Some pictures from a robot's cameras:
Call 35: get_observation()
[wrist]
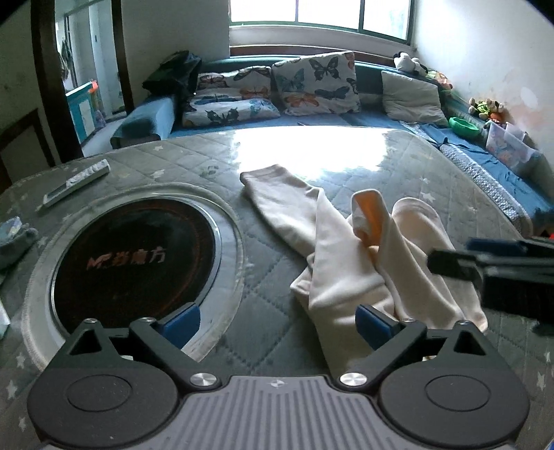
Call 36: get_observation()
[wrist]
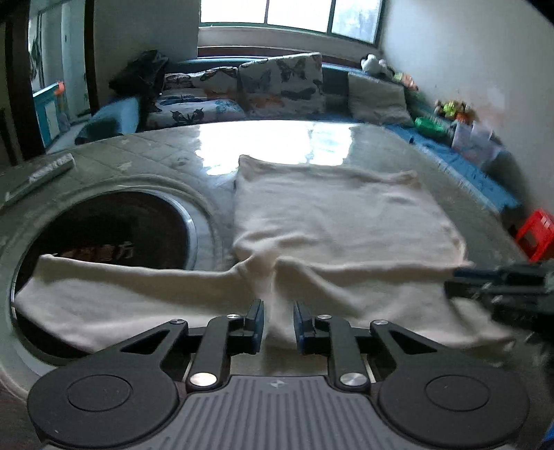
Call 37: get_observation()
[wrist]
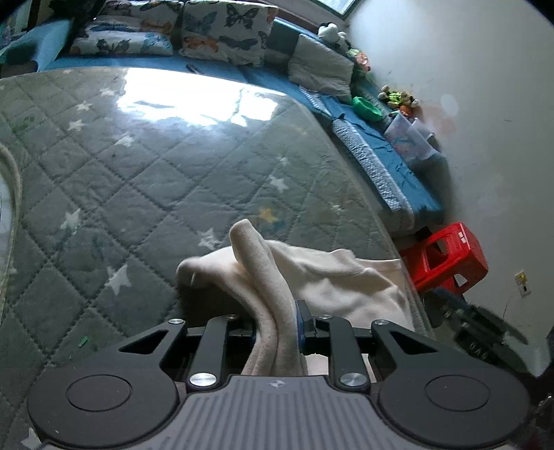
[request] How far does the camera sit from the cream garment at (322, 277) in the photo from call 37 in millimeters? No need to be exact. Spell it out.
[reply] two hundred two millimetres
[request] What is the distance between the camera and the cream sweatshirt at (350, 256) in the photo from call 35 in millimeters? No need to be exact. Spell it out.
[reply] two hundred ten millimetres
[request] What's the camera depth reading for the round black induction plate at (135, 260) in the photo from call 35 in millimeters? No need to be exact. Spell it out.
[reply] two hundred sixty-three millimetres
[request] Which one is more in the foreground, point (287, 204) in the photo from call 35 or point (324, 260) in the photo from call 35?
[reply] point (324, 260) in the photo from call 35
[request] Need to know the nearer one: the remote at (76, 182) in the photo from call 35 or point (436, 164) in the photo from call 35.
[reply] the remote at (76, 182) in the photo from call 35
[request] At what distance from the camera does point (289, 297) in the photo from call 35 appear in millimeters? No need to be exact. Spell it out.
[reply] two hundred thirty-two millimetres
